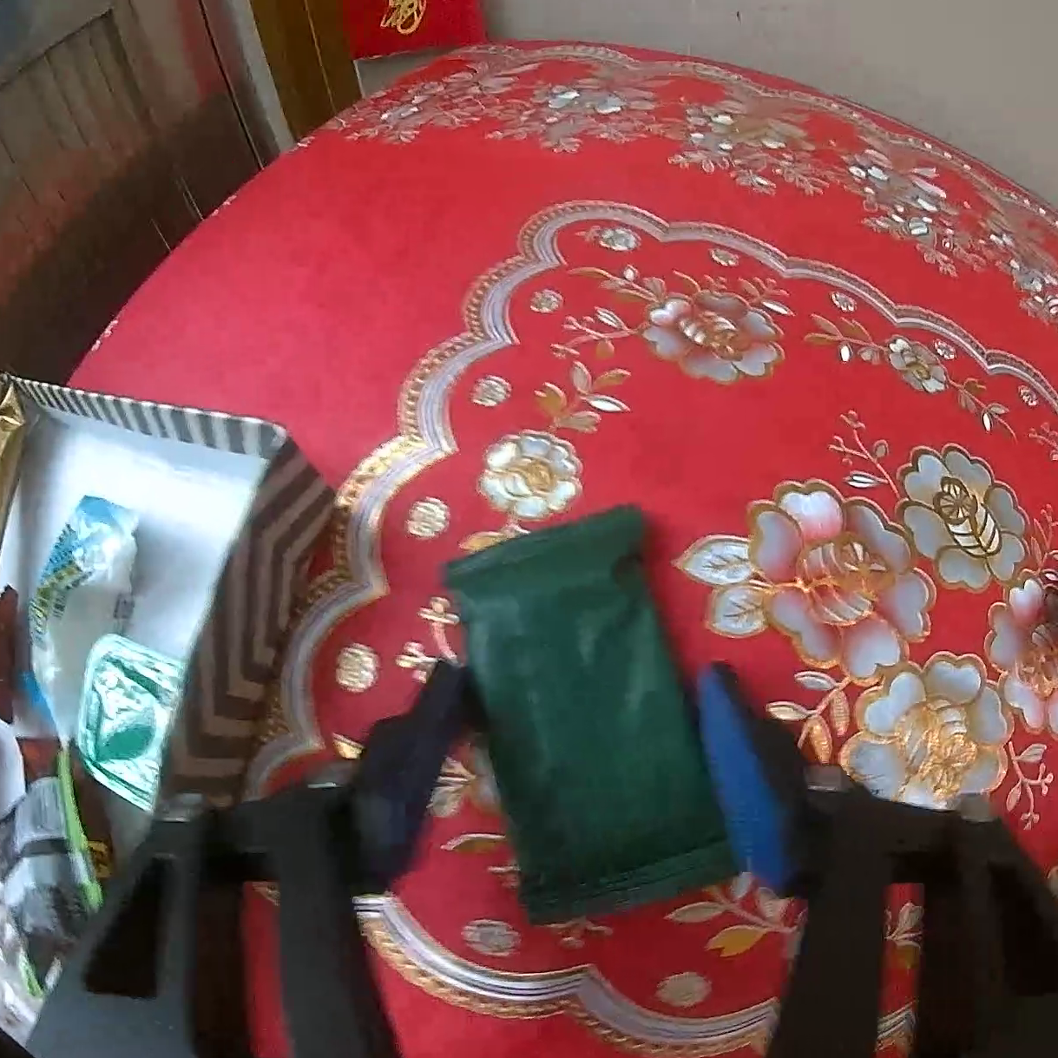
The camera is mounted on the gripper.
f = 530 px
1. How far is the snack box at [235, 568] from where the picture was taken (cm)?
9.9 centimeters.
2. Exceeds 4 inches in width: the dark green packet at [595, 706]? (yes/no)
No.
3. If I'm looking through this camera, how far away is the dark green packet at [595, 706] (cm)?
11.7 centimeters.
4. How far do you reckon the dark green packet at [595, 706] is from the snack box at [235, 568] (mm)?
87 millimeters.
